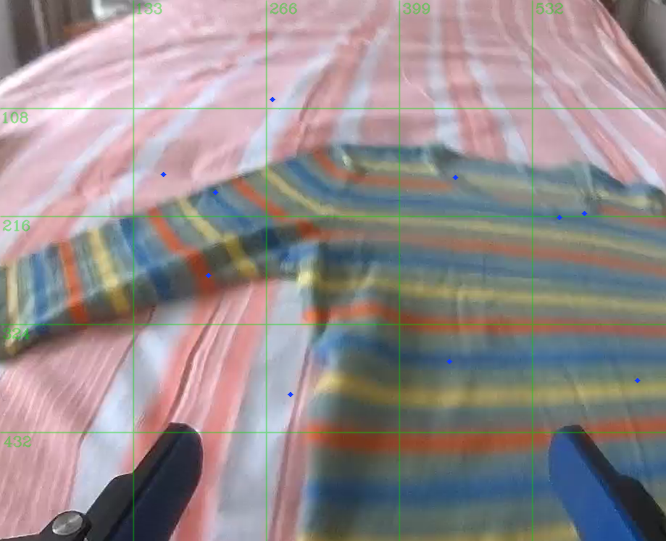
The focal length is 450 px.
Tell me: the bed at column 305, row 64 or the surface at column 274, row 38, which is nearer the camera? the bed at column 305, row 64
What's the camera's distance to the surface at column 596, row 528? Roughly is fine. 7 cm
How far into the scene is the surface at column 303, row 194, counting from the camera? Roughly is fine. 32 cm
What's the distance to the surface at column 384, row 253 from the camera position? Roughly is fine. 27 cm
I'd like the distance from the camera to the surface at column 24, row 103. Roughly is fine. 52 cm
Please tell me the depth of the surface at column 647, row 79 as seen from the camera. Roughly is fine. 87 cm
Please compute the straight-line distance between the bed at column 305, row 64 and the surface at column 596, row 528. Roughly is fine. 61 cm
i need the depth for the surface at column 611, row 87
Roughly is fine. 66 cm
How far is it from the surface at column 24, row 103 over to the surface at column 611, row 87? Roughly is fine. 97 cm
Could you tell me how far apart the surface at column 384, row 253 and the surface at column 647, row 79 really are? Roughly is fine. 108 cm
